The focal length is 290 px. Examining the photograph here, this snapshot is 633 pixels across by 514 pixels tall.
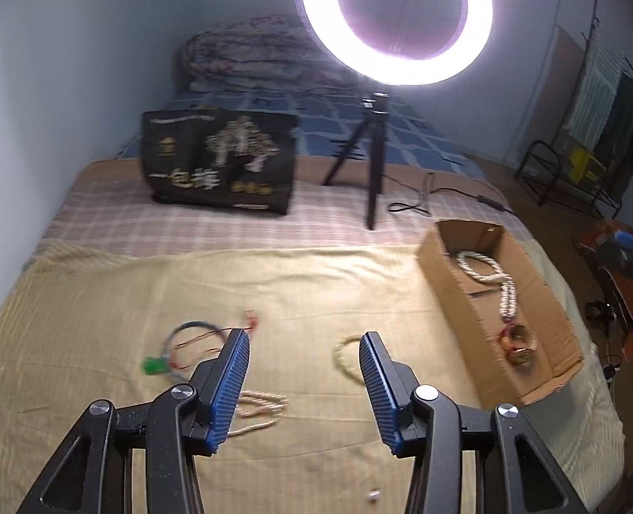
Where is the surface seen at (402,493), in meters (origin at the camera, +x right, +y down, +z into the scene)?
(0.082, 0.213, 0.186)

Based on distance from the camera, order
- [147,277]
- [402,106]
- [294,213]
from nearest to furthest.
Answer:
[147,277]
[294,213]
[402,106]

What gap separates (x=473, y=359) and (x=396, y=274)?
0.492 feet

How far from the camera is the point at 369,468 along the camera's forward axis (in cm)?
20.3

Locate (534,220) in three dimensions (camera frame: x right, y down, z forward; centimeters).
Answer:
(130.3, -22.3, 134.0)

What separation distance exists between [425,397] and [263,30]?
1121 mm

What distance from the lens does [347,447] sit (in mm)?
217

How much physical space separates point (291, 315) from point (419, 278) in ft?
0.600

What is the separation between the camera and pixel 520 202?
57.28 inches

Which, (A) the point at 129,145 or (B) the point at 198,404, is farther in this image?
(A) the point at 129,145

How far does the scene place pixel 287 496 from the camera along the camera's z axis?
179mm

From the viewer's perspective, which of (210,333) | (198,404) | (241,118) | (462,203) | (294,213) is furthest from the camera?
(462,203)

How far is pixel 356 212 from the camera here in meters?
0.461

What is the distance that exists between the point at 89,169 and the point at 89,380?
0.437 m

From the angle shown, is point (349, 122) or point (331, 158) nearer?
point (331, 158)

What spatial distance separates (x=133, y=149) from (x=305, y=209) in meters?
0.489

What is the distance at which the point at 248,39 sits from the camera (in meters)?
0.793

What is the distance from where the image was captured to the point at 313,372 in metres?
0.264

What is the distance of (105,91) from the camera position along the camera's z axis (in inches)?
17.15

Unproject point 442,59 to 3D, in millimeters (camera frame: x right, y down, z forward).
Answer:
(175, -269, 296)

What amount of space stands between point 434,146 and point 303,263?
707 mm

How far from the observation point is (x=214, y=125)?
0.344 m

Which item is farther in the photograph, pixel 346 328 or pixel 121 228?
pixel 121 228
